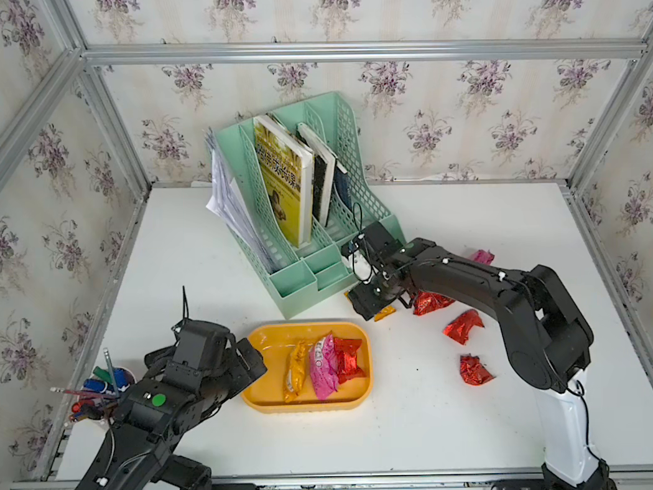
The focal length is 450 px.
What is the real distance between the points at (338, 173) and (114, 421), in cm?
65.5
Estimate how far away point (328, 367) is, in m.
0.86
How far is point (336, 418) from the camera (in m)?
0.84
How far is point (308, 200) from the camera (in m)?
0.99
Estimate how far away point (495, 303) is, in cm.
54.7
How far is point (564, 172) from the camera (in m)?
1.28
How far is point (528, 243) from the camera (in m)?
1.11
